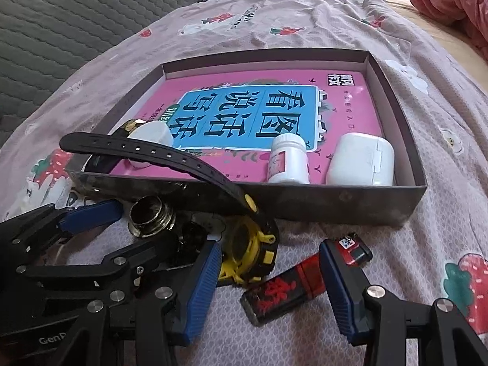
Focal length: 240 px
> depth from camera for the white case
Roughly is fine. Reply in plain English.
Looks like 15 cm.
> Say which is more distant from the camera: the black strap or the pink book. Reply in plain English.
The pink book is farther.
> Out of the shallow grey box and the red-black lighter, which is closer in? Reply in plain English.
Should be the red-black lighter.
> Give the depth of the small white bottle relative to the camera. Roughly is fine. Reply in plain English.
The camera is 15 cm from the small white bottle.
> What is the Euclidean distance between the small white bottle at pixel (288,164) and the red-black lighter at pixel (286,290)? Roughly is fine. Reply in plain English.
About 7 cm.
